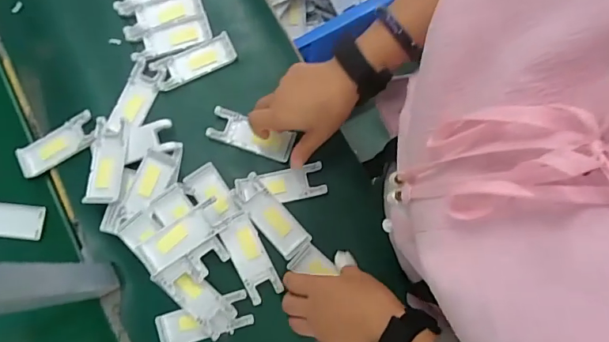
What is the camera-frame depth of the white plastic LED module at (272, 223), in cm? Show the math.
Edge pixels: (237, 179), (298, 249)
Actual size across the line of sight ~ 11.0 cm
Size in the image = sqrt((298 - 237)**2 + (249 - 179)**2) = 93 px
Focal length ~ 450 px
Distance = focal length * actual size / size in the image = 450 * 11.0 / 93 = 53.2 cm
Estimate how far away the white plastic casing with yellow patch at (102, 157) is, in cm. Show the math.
Edge pixels: (108, 121), (97, 204)
Actual size across the line of sight ~ 9.9 cm
Size in the image = sqrt((108 - 97)**2 + (204 - 121)**2) = 84 px
Distance = focal length * actual size / size in the image = 450 * 9.9 / 84 = 53.0 cm
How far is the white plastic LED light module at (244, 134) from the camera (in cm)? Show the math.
Edge pixels: (207, 127), (289, 156)
Actual size across the line of sight ~ 10.7 cm
Size in the image = sqrt((289 - 207)**2 + (156 - 127)**2) = 87 px
Distance = focal length * actual size / size in the image = 450 * 10.7 / 87 = 55.3 cm
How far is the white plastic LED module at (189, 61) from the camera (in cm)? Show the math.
Edge pixels: (160, 81), (235, 49)
Actual size across the line of sight ~ 10.5 cm
Size in the image = sqrt((235 - 160)**2 + (81 - 49)**2) = 82 px
Distance = focal length * actual size / size in the image = 450 * 10.5 / 82 = 57.6 cm
